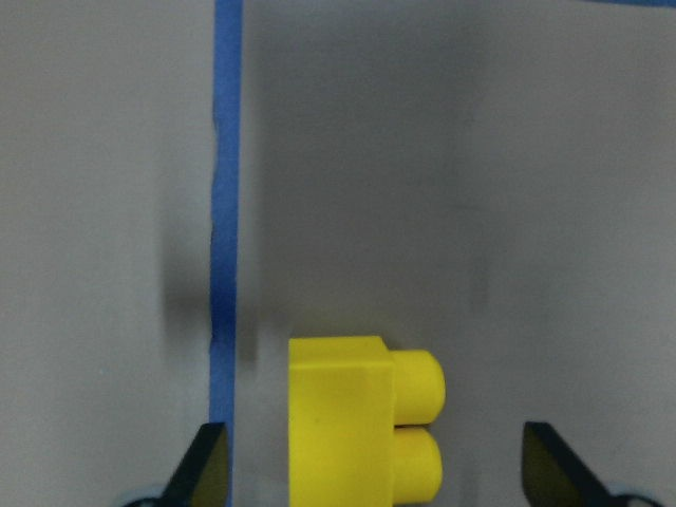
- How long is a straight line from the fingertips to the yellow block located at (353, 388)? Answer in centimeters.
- The fingertips are 1.8 centimeters from the yellow block located at (353, 388).
